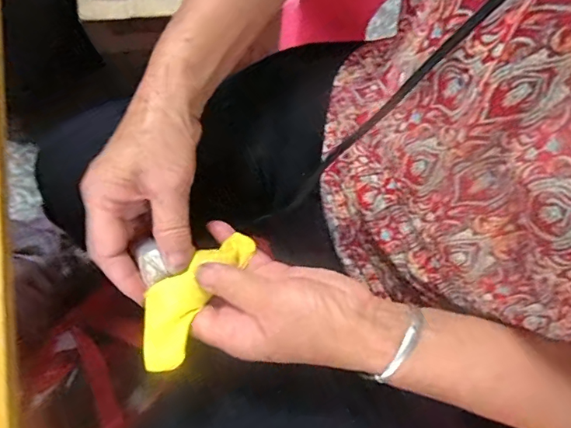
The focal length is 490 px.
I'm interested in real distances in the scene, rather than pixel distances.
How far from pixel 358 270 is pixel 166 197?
16.7 centimetres

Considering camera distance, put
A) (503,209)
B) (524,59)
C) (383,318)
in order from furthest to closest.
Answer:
(383,318), (503,209), (524,59)

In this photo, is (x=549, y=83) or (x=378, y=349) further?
(x=378, y=349)

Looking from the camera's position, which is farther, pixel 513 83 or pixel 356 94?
pixel 356 94

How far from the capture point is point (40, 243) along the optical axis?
2.303ft

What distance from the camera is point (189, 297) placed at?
0.317 meters

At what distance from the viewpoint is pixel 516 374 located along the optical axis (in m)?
0.285

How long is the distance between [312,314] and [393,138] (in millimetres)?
129

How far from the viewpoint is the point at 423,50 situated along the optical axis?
0.277 m

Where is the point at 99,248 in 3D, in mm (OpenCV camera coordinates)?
(-117, 21, 307)

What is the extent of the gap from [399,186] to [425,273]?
62mm

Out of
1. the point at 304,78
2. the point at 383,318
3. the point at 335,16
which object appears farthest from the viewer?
the point at 335,16

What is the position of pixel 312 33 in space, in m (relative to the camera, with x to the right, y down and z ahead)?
(0.031, -0.206, 0.554)

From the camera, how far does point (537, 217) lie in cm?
23.4

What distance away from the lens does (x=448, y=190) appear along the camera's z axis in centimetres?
27.8

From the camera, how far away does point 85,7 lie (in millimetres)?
635

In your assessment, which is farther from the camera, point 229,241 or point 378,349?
point 229,241

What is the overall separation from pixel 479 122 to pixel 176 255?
0.194 meters

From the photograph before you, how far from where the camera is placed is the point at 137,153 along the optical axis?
293 millimetres

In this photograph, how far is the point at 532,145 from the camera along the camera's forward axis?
0.763 ft

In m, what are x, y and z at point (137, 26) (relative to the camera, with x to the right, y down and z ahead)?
(-0.200, -0.255, 0.658)

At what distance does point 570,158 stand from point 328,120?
22.5 centimetres

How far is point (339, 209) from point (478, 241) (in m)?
0.129
